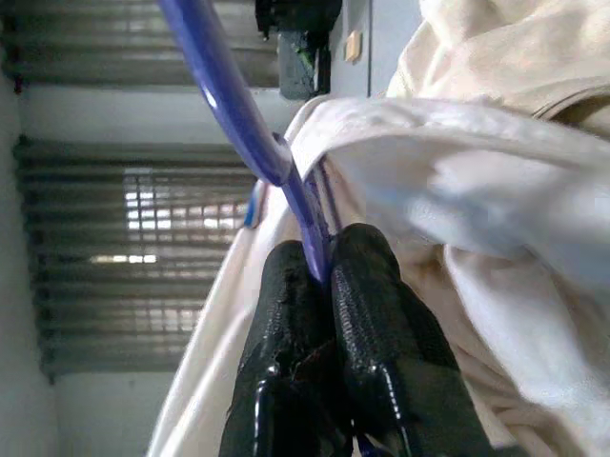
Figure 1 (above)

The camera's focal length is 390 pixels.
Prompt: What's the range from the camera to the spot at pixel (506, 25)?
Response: About 193 mm.

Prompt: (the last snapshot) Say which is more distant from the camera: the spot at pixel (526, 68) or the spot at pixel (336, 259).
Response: The spot at pixel (526, 68).

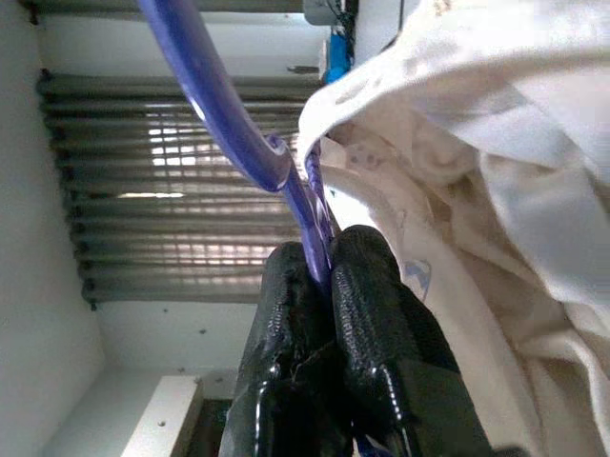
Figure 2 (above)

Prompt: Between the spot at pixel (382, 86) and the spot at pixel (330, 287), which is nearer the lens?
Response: The spot at pixel (330, 287).

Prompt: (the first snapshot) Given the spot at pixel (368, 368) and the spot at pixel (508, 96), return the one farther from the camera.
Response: The spot at pixel (508, 96).

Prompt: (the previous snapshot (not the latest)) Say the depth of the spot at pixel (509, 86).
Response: About 168 mm.

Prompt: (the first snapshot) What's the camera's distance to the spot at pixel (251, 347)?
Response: About 66 mm.

